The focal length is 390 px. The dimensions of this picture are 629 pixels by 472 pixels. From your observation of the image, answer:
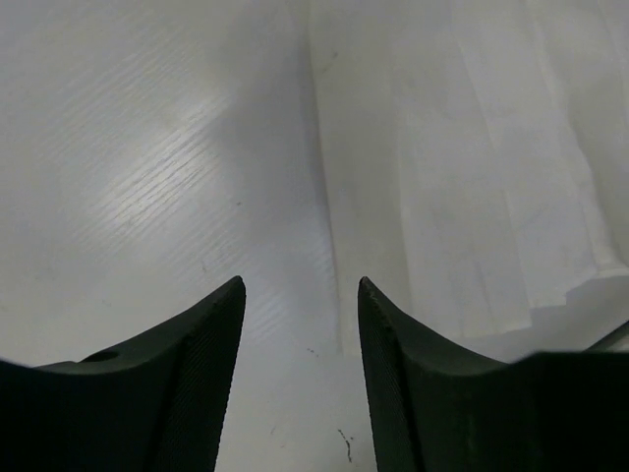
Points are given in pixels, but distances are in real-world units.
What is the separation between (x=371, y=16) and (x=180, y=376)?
219 mm

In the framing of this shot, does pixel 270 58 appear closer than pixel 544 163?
Yes

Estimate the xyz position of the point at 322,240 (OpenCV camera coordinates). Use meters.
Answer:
(0.006, 0.000, 0.263)

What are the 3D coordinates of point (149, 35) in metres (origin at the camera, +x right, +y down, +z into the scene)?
(-0.090, -0.111, 0.209)

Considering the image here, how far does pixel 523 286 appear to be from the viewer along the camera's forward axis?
0.983 ft

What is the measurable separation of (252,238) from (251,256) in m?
0.013

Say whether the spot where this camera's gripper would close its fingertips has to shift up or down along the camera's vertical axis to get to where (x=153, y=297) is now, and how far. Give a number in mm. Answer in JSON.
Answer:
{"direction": "down", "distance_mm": 22}

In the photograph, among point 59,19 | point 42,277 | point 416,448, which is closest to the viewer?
point 416,448

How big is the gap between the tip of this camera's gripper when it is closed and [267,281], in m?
0.121

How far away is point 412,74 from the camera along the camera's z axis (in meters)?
0.233

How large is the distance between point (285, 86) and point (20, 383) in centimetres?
21.5

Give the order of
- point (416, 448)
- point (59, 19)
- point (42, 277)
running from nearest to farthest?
point (416, 448) < point (59, 19) < point (42, 277)

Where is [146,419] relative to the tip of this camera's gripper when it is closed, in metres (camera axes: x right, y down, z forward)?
(-0.022, 0.013, -0.086)

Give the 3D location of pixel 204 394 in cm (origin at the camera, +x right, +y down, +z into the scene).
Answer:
(-2.7, 3.8, 9.4)

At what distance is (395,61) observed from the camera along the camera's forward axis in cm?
23.0

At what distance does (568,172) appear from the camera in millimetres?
270

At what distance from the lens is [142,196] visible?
0.236m

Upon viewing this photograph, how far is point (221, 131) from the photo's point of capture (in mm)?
230

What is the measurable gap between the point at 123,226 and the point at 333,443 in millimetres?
244

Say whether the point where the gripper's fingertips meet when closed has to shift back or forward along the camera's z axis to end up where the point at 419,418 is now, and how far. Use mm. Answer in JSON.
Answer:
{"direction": "back", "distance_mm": 88}

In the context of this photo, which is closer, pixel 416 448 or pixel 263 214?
pixel 416 448

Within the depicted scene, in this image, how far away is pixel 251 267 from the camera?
26.2 cm

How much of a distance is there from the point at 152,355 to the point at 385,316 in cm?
5.8

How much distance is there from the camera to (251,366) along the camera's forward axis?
11.37 inches

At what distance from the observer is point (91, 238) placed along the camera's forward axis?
0.789 ft

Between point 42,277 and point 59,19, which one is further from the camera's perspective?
point 42,277

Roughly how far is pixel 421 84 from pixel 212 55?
124 mm
